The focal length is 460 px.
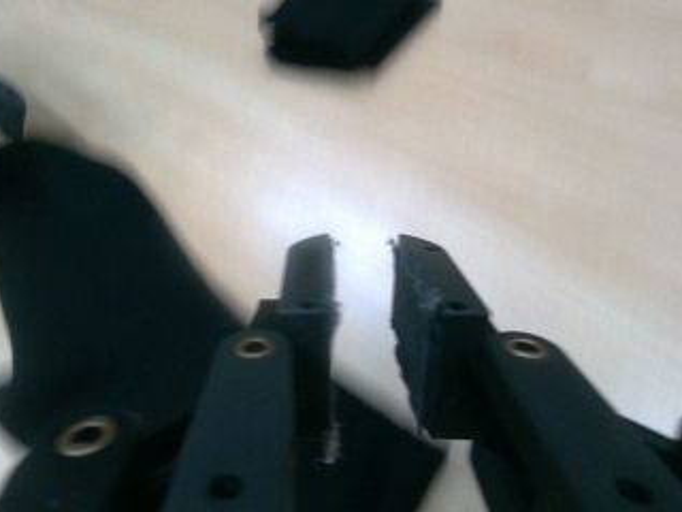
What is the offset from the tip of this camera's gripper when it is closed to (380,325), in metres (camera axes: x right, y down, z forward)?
(0.012, 0.020, 0.068)

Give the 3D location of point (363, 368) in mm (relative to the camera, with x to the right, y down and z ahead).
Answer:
(8, 41, 172)

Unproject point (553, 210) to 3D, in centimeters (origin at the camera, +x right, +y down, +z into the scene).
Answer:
(9.2, -2.0, 20.7)

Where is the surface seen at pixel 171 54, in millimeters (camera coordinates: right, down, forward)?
(-108, -128, 287)

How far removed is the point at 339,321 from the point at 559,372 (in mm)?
120

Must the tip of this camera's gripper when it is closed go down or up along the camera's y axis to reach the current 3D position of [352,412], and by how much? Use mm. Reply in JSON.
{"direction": "down", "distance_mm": 47}

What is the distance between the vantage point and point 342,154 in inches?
9.12

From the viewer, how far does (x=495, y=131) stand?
0.234 meters

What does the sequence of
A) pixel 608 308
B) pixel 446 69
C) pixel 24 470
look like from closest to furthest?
pixel 24 470 < pixel 608 308 < pixel 446 69

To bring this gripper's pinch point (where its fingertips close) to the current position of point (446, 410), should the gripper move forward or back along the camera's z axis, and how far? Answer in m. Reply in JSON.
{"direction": "back", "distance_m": 0.032}

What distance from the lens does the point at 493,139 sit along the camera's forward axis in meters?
0.231

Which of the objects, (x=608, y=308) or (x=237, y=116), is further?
(x=237, y=116)

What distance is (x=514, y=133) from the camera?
0.765 feet

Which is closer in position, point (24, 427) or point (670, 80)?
point (24, 427)

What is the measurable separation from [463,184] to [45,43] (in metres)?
0.294

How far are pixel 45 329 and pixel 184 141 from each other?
11.5 centimetres

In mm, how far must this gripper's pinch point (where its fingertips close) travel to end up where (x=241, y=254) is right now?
100

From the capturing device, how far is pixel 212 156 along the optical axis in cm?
23.5

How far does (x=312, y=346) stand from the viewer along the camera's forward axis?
0.082 m

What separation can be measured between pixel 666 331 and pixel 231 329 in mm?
161

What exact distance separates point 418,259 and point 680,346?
135 millimetres

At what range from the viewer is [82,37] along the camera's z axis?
305mm

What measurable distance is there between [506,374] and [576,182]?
0.178 meters

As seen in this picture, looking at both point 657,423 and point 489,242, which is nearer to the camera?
point 657,423

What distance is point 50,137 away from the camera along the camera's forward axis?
0.822 feet

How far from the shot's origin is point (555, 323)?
0.178 m

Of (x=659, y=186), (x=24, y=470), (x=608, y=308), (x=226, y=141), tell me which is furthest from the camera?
(x=226, y=141)
